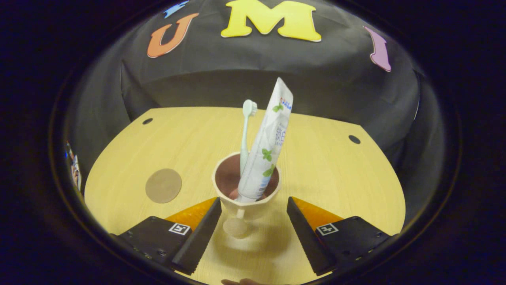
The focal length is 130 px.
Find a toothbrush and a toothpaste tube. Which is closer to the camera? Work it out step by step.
Toothbrush: at (250, 107), depth: about 15.0 cm
Toothpaste tube: at (266, 149), depth: about 11.4 cm
Comparison: 11.4 < 15.0
Answer: toothpaste tube
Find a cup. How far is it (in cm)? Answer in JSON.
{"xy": [248, 211], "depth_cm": 11.6}
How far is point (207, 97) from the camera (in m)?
0.44
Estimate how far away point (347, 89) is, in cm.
32.5
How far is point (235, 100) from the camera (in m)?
0.44
